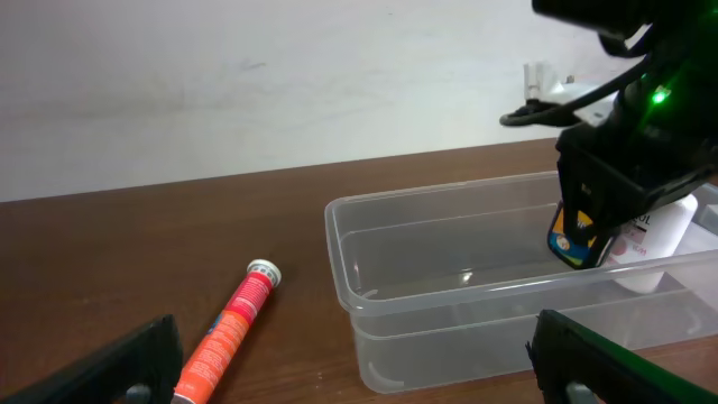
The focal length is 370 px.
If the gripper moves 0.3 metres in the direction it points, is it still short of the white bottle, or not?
no

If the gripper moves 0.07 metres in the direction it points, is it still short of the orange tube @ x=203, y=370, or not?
yes

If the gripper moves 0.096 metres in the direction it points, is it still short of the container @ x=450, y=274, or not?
yes

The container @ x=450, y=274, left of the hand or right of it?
right

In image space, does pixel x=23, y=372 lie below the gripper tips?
yes

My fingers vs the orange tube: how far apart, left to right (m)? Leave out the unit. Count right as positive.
-0.112

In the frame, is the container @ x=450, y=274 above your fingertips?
yes

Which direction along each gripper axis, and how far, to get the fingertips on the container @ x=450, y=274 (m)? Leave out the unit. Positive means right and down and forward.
0.091, 0.155, 0.229

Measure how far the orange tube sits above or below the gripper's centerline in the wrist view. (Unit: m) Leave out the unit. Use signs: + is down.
0.150

